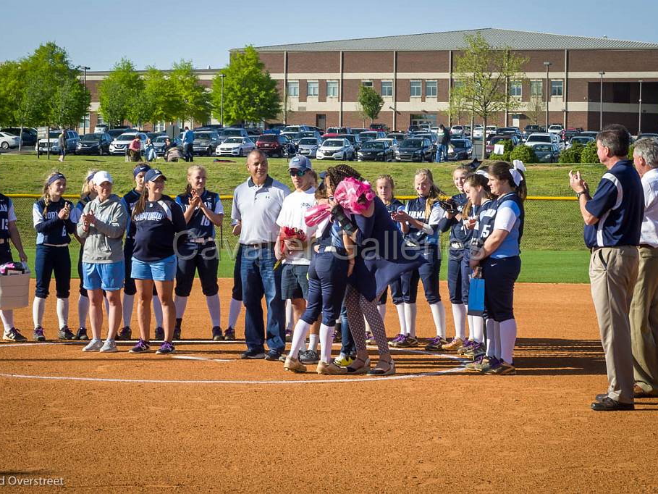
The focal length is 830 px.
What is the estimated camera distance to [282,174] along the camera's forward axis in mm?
35657

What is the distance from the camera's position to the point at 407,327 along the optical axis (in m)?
10.6

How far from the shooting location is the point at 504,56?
54.2 metres

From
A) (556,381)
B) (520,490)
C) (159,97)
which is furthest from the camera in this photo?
(159,97)

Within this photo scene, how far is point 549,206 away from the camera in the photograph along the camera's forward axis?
2778 cm

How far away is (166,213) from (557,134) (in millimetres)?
56316

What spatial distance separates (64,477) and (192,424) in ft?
4.55

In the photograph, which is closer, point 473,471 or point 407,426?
point 473,471

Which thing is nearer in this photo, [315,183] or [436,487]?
[436,487]

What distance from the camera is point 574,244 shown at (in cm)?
2447

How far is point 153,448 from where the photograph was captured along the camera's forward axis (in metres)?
5.93

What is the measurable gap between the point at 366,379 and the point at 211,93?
244 feet

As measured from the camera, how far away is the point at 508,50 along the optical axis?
5621 cm

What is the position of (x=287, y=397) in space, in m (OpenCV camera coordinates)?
(-0.37, 1.35, 7.49)

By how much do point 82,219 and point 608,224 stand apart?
5.59 meters

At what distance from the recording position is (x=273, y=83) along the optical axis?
3113 inches

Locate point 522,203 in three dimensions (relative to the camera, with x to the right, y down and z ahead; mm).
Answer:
(2019, -457, 8718)

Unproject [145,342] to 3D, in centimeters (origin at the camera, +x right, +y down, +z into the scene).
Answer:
(-212, 110, 966)

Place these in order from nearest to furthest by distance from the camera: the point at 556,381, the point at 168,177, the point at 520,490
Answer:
1. the point at 520,490
2. the point at 556,381
3. the point at 168,177

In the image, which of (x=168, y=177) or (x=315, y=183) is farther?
(x=168, y=177)

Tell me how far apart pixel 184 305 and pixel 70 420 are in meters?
4.11

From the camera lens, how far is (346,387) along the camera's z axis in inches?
313

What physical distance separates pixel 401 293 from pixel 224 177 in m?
25.1
